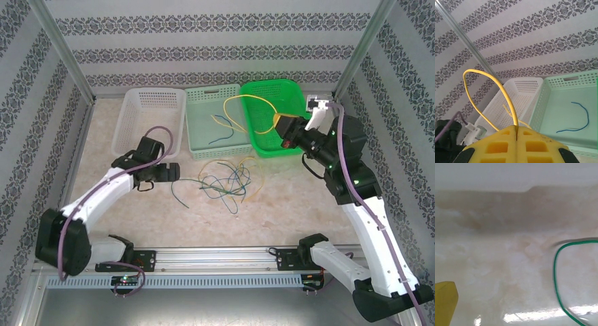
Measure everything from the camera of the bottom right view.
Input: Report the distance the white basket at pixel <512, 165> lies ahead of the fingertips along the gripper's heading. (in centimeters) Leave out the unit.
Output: 1.1
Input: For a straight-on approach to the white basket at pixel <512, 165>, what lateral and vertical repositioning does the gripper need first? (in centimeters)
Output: left: 1.3; up: 6.5
